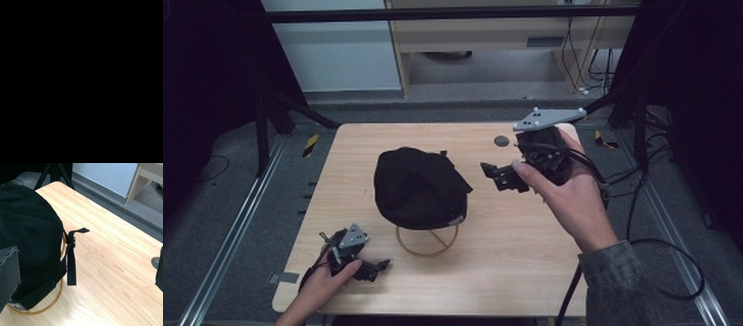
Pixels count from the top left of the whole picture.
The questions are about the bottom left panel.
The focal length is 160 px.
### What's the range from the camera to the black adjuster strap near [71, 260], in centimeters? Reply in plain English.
The distance from the camera to the black adjuster strap near [71, 260] is 28.3 centimeters.

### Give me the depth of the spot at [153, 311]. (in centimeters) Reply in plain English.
The depth of the spot at [153, 311] is 39.0 centimeters.

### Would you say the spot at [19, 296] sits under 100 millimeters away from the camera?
no

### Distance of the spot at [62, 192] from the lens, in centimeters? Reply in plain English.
The range from the camera to the spot at [62, 192] is 66.5 centimeters.

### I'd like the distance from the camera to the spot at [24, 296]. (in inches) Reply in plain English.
The z-distance from the camera to the spot at [24, 296] is 8.2 inches.

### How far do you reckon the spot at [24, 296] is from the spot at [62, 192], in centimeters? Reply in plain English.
The straight-line distance between the spot at [24, 296] and the spot at [62, 192] is 54.4 centimeters.

